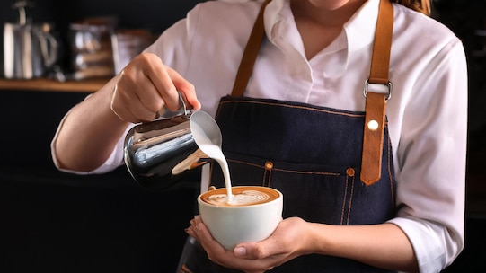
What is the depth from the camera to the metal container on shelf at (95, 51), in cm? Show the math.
Opposite edges: (93, 17), (93, 77)
Actual span across the view ≈ 25.2 cm
Span in the image = 77 - 17 = 60 px
Focal length ≈ 690 px
Depth = focal length * actual span / span in the image = 690 * 25.2 / 60 = 289.8 cm
